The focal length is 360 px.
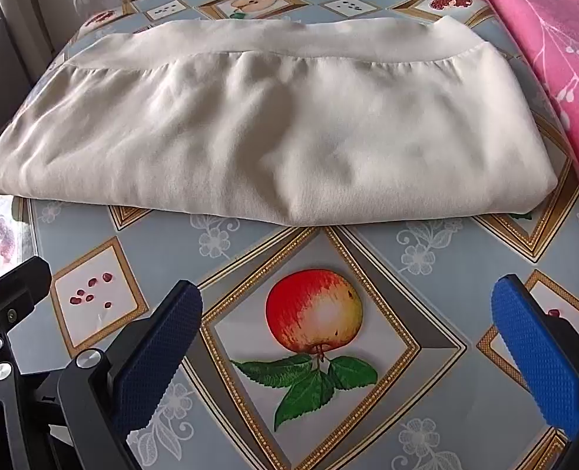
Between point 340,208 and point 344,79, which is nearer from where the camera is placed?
point 340,208

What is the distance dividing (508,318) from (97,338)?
20.9 centimetres

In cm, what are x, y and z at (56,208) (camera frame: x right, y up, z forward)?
(-18.8, 1.4, 24.8)

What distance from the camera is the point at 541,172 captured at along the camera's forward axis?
19.5 cm

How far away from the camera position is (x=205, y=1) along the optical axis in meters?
0.47

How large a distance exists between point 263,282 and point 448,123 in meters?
0.17

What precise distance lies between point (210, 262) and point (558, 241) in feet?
0.74

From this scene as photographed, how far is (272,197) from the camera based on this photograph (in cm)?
22.6

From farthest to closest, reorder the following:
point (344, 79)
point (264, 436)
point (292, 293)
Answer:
point (344, 79)
point (292, 293)
point (264, 436)

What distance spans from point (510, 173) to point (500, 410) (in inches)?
5.93

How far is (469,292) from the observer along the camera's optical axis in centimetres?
19.6

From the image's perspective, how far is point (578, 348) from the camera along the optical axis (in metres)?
0.07

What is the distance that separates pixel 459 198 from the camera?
0.673 feet

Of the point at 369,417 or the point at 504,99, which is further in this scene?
the point at 504,99

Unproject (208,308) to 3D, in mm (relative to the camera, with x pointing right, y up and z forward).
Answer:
(-48, -43, 205)

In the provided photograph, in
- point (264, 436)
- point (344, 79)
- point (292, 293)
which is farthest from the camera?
point (344, 79)

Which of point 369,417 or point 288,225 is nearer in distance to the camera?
point 369,417

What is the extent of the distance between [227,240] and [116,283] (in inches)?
3.09

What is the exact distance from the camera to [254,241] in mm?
226

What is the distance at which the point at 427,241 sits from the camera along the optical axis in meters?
0.22

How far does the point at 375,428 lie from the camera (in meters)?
0.16

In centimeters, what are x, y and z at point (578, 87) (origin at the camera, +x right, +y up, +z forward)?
(30.1, 14.8, 26.8)

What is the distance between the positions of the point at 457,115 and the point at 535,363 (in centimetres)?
22.4
